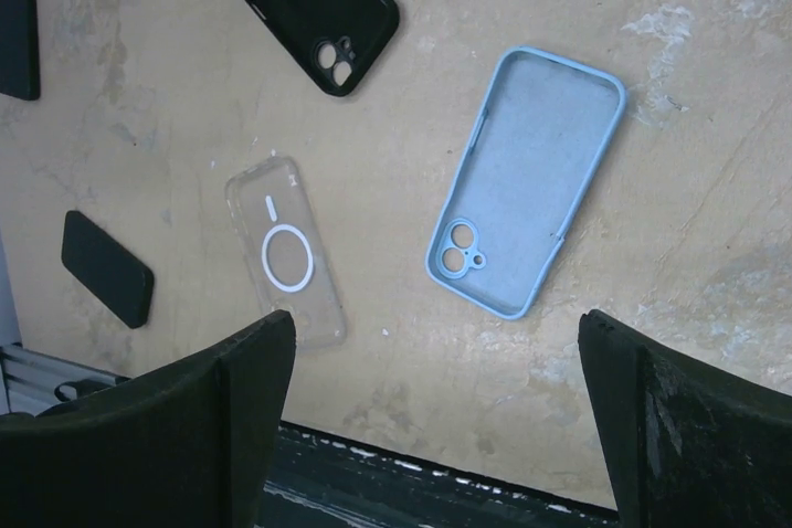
Am I to the right of the phone case at <344, 25>, meaning I should slide left?
yes
For the light blue case at <551, 111>, what's the left/right correction for the gripper?
6.4 cm right
